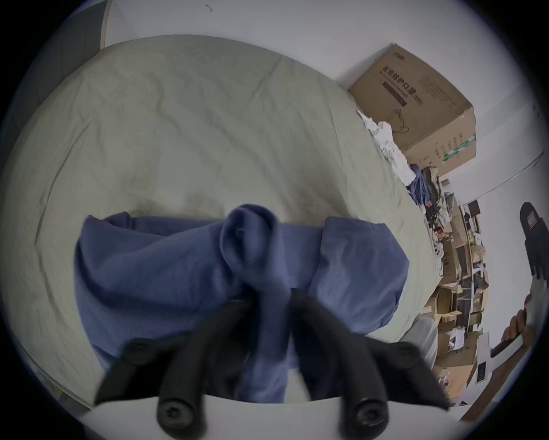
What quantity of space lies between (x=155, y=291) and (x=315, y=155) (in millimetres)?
304

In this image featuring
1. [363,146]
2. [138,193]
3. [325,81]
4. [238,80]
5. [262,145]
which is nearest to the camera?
[138,193]

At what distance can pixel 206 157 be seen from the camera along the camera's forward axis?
182 mm

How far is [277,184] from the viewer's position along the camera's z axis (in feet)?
0.706

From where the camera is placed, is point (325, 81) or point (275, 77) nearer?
point (275, 77)

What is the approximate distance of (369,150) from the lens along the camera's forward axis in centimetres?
42.9

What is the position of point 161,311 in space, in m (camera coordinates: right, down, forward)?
(-0.098, 0.079, 0.105)

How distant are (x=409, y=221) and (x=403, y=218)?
0.061 meters

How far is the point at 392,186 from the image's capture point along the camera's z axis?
0.425 meters

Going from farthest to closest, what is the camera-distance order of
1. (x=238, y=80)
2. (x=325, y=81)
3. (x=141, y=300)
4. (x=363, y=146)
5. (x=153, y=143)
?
(x=325, y=81), (x=363, y=146), (x=238, y=80), (x=153, y=143), (x=141, y=300)

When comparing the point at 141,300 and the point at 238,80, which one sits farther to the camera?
the point at 238,80

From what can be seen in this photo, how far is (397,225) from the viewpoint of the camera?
357mm

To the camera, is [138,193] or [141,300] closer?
[141,300]

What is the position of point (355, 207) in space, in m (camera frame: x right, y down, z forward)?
(0.152, -0.025, 0.280)

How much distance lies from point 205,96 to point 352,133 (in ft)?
1.373

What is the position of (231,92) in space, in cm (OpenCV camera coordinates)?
(-8.4, -24.8, 24.6)

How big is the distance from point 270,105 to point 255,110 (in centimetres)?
4.9

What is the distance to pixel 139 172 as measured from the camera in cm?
13.9

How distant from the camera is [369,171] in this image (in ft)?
1.198

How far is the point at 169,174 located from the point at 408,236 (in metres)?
0.577

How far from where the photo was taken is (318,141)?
299 millimetres

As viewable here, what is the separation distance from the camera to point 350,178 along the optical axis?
12.03 inches

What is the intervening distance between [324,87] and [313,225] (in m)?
0.644
